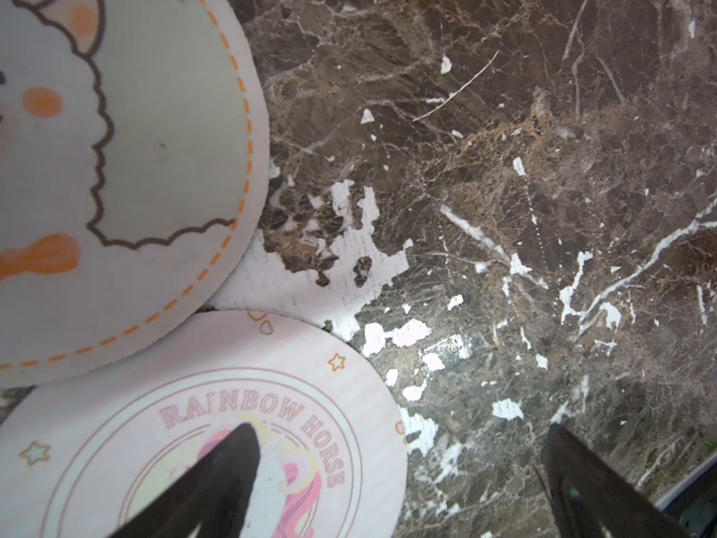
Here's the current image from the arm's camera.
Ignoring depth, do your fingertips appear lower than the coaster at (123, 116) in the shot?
Yes.
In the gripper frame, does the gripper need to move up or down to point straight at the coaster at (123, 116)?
Up.
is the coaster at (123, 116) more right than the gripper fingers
No.
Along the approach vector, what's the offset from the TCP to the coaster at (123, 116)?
Approximately 6.4 centimeters.
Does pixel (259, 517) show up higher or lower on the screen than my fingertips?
Lower.
